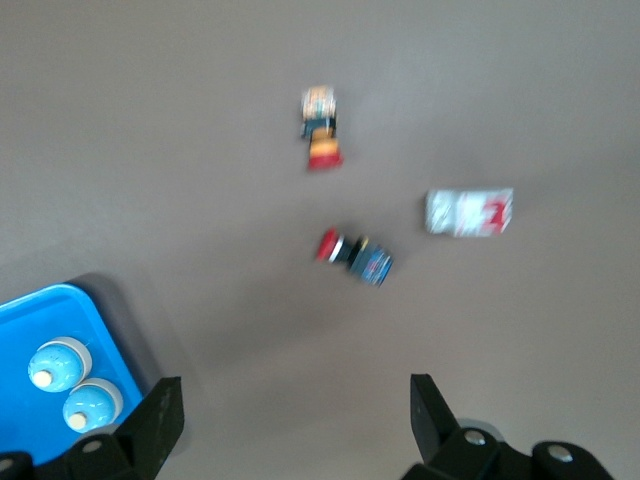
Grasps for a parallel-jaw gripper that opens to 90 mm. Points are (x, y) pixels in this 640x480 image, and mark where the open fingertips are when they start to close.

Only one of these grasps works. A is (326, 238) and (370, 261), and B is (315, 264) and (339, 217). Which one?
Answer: B

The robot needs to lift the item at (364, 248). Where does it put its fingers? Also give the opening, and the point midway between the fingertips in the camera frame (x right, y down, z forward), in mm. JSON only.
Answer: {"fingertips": [[343, 273], [366, 229]], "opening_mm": 58, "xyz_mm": [37, 12, 440]}

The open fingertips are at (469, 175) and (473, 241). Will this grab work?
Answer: Yes

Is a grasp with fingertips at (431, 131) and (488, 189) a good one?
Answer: No

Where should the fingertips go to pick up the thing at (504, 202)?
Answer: [[466, 180], [466, 237]]

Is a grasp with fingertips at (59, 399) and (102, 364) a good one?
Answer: Yes

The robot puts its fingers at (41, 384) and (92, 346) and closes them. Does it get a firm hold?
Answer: Yes

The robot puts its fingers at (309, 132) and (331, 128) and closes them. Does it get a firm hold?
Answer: No

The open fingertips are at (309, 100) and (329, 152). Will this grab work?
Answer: No

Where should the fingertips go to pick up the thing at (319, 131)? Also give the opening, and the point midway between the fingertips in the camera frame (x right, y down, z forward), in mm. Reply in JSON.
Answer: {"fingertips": [[294, 134], [346, 126]], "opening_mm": 57, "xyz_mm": [-2, -119, 415]}

